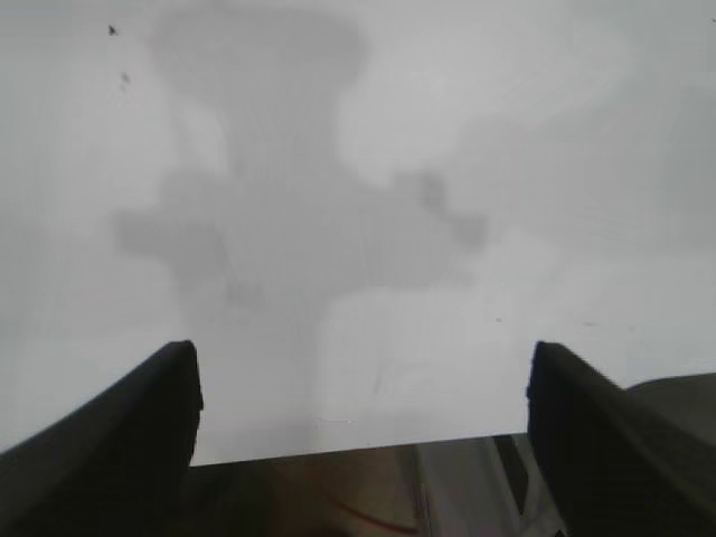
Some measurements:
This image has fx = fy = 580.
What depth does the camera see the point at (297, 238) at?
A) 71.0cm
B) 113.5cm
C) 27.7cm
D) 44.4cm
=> C
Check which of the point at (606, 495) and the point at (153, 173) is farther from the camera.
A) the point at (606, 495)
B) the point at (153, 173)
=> B
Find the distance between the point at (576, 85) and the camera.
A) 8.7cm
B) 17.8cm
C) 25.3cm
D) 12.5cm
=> C
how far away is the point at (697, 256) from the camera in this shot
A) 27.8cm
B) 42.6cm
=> A
